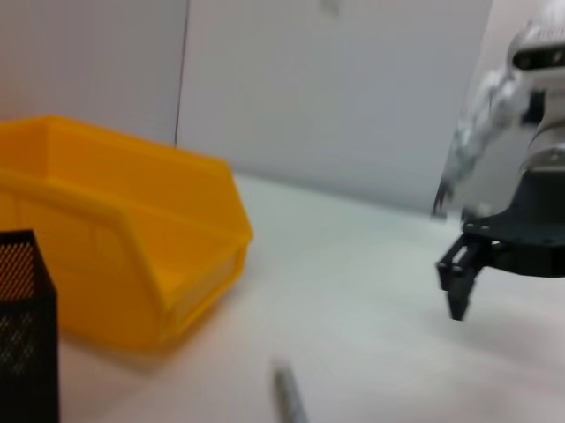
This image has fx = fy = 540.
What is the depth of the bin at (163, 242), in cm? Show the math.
True size ~ 17.5 cm
Edges: (83, 337), (137, 139)
Apparent size = sqrt((137 - 83)**2 + (337 - 139)**2) = 205 px
Distance = focal length * true size / apparent size = 540 * 17.5 / 205 = 46.1 cm
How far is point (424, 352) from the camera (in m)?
0.442
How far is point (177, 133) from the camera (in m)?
0.838
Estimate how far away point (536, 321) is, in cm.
52.4
